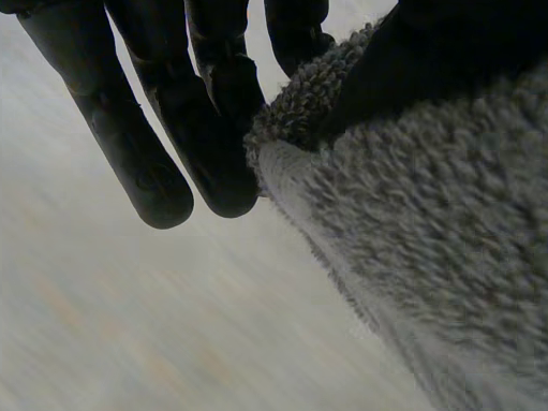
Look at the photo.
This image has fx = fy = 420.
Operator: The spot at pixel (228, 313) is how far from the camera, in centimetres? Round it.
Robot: It's roughly 55 cm from the lens.
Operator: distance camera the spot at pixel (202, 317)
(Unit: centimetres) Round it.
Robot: The camera is 55 cm from the spot at pixel (202, 317).
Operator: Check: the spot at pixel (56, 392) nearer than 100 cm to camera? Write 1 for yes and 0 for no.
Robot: 1
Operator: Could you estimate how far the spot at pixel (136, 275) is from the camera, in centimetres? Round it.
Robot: That's 57 cm.
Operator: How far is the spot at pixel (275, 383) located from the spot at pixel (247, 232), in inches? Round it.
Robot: Around 8 in.
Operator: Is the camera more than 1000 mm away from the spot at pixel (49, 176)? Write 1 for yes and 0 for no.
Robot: 0
